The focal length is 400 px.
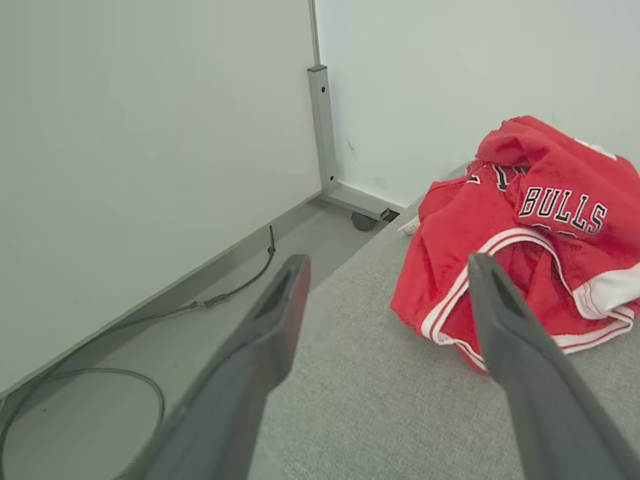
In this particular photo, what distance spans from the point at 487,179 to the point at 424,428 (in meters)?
0.201

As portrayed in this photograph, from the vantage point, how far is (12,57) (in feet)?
1.630

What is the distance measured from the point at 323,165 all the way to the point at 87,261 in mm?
514

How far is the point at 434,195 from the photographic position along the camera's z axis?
365mm

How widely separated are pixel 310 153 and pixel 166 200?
0.342m

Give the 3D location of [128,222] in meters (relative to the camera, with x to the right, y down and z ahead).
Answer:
(-0.297, -0.029, 0.680)

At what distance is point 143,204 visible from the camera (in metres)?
0.688

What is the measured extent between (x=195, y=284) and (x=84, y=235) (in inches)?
10.58

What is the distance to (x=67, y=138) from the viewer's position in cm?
57.4

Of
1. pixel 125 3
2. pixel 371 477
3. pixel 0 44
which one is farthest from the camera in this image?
pixel 125 3

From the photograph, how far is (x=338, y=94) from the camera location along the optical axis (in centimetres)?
88.7

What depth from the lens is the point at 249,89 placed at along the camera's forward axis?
0.747m

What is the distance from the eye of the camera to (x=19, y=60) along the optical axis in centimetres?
50.4

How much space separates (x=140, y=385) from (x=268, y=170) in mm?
445

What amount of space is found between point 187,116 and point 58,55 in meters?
0.191

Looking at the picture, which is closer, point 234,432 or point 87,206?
point 234,432

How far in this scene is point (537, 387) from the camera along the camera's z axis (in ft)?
0.218

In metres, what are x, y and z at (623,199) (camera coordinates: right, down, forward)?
(0.212, -0.028, 0.252)

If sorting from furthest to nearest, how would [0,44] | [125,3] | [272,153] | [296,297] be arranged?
[272,153] > [125,3] > [0,44] > [296,297]

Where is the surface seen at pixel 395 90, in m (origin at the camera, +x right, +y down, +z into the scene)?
(0.148, -0.301, 0.782)

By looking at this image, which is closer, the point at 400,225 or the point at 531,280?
the point at 531,280

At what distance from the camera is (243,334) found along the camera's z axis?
8.2cm

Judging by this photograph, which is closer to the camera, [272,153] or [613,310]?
[613,310]
